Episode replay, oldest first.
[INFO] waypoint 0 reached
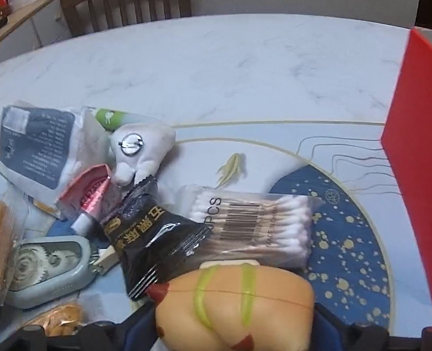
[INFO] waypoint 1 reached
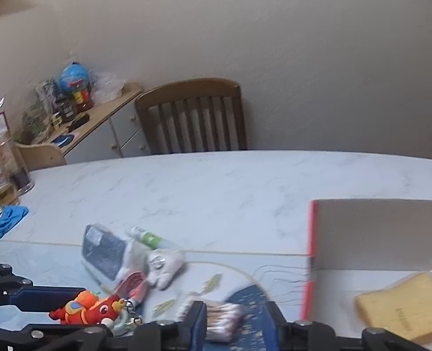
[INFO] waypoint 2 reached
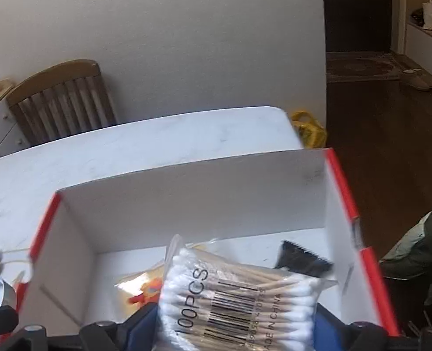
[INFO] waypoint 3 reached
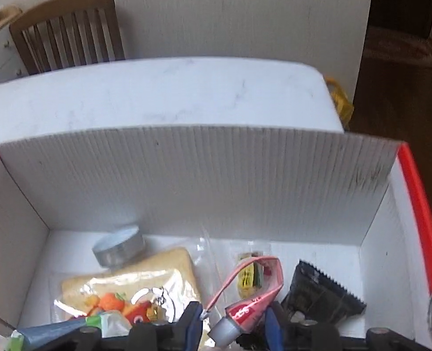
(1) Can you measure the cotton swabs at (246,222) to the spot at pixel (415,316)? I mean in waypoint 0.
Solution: That's roughly 4.6 inches.
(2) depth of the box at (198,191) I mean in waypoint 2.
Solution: I'd estimate 12.6 inches.
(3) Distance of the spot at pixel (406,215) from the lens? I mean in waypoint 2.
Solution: It's about 49.1 inches away.
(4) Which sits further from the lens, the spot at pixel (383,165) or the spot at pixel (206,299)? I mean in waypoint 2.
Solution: That would be the spot at pixel (383,165).
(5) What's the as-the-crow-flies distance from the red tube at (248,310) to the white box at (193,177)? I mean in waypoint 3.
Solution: Approximately 4.0 inches.
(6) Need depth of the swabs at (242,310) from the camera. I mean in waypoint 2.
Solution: Close to 4.8 inches.
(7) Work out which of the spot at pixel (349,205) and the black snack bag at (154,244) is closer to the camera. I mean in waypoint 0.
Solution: The black snack bag at (154,244) is closer.
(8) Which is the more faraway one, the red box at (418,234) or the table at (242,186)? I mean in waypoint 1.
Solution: The more distant is the table.
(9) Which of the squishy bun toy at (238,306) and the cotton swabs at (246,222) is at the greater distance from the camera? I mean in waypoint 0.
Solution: The cotton swabs sits farther back.
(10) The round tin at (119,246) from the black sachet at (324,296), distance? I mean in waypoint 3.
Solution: Somewhere around 5.7 inches.
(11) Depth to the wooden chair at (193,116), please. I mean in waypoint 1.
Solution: 53.8 inches, roughly.
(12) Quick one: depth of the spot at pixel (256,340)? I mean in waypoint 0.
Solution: I'd estimate 4.2 inches.
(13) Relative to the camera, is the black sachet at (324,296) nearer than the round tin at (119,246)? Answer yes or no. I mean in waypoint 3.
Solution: yes
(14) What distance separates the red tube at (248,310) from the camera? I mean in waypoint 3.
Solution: 5.0 inches or so.
